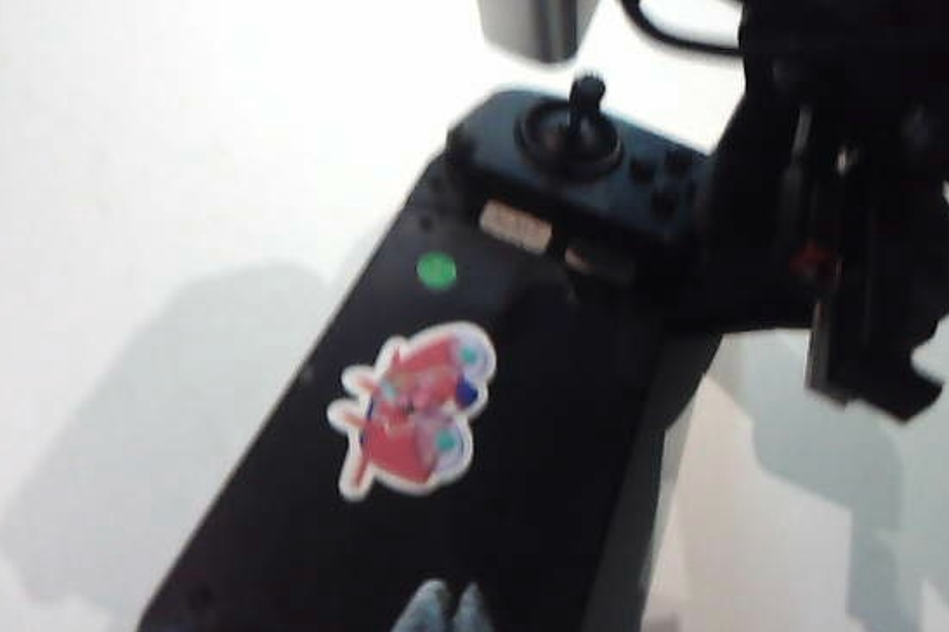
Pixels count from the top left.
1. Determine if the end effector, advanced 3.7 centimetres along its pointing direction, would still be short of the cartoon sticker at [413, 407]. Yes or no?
Yes.
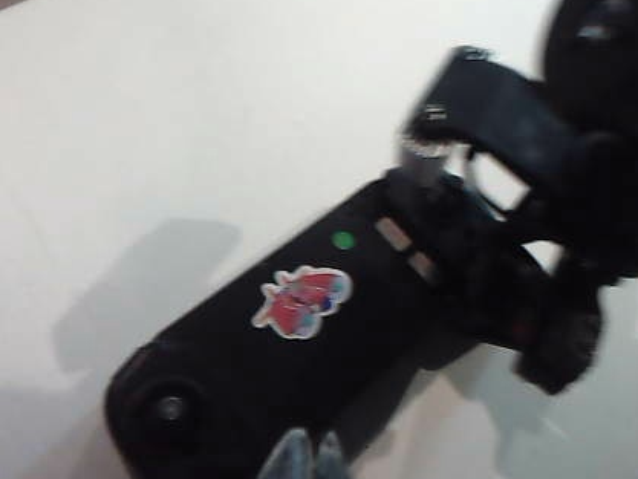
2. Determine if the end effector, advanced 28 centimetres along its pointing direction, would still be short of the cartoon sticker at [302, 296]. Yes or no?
No.
